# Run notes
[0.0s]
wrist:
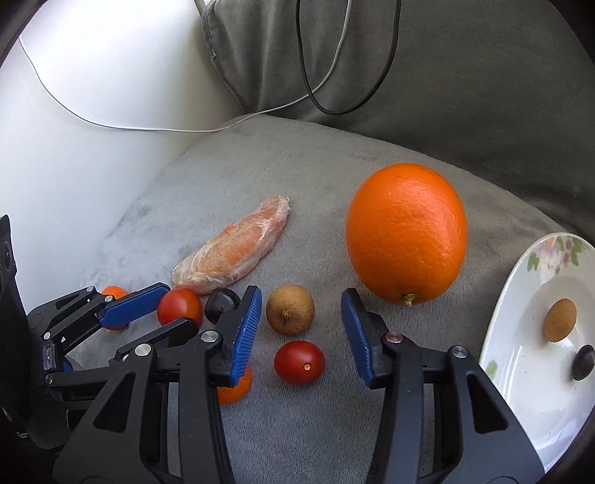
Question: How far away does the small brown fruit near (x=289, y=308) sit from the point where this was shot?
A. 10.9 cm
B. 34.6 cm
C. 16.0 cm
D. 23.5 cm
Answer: A. 10.9 cm

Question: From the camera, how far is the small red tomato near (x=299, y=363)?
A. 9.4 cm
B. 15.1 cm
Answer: A. 9.4 cm

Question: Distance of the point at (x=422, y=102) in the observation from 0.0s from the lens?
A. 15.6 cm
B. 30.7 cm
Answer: A. 15.6 cm

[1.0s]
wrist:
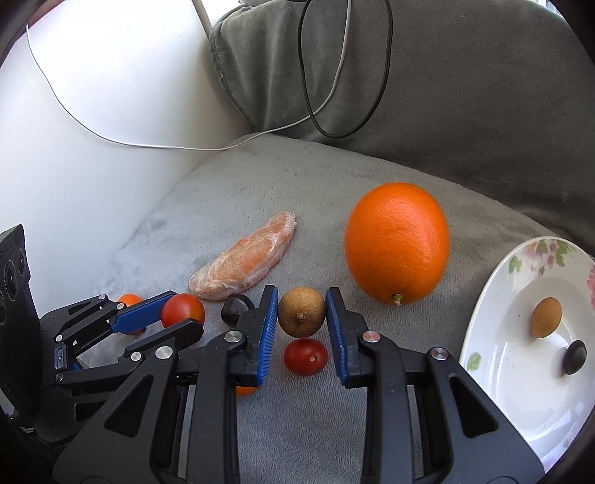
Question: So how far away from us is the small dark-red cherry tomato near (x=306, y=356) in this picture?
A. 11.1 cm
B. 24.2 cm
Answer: A. 11.1 cm

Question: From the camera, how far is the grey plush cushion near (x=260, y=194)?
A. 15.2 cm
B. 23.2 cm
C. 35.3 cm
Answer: B. 23.2 cm

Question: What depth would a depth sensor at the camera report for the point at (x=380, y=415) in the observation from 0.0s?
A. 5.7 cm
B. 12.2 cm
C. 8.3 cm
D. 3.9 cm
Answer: C. 8.3 cm

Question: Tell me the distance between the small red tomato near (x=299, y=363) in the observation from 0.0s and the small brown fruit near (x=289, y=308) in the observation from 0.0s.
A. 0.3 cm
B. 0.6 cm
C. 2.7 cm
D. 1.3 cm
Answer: C. 2.7 cm

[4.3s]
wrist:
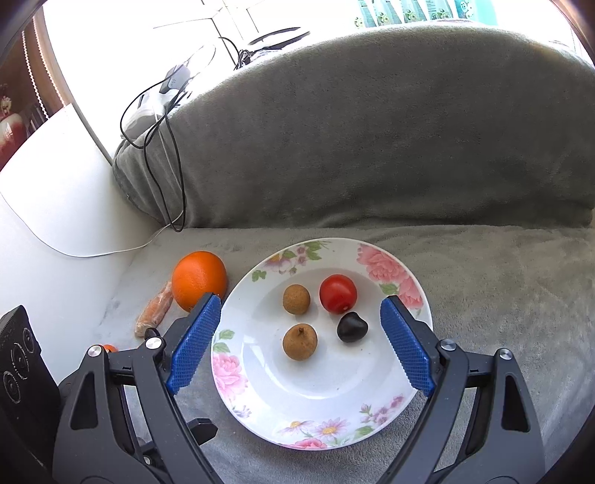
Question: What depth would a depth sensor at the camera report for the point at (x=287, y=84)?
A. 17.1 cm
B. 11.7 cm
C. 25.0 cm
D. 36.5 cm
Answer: A. 17.1 cm

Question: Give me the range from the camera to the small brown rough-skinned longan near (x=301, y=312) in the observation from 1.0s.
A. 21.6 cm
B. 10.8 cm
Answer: B. 10.8 cm

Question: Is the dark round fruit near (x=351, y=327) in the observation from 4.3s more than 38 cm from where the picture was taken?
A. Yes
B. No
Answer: B. No

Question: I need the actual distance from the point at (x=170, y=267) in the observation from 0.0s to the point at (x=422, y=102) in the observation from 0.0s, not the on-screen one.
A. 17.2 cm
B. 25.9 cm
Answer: B. 25.9 cm

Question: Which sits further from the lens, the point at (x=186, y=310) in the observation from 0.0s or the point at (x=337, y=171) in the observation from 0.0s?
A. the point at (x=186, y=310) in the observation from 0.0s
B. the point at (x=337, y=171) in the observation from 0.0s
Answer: B. the point at (x=337, y=171) in the observation from 0.0s

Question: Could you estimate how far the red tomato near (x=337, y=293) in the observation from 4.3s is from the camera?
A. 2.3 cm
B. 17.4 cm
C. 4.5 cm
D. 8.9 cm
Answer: B. 17.4 cm

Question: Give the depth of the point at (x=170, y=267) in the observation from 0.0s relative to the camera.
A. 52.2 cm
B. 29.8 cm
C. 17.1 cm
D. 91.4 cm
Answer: C. 17.1 cm

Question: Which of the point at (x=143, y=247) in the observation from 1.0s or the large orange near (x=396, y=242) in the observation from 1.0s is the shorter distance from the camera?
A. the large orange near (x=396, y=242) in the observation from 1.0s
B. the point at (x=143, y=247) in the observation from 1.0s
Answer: A. the large orange near (x=396, y=242) in the observation from 1.0s

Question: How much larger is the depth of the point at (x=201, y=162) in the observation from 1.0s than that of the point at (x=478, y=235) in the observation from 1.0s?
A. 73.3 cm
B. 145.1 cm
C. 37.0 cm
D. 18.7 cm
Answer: D. 18.7 cm

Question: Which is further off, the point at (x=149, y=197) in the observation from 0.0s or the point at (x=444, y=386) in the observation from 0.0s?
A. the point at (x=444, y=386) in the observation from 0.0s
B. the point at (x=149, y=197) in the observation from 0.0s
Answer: B. the point at (x=149, y=197) in the observation from 0.0s

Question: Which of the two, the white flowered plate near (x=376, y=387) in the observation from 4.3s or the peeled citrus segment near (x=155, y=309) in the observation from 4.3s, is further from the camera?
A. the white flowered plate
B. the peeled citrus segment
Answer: B. the peeled citrus segment

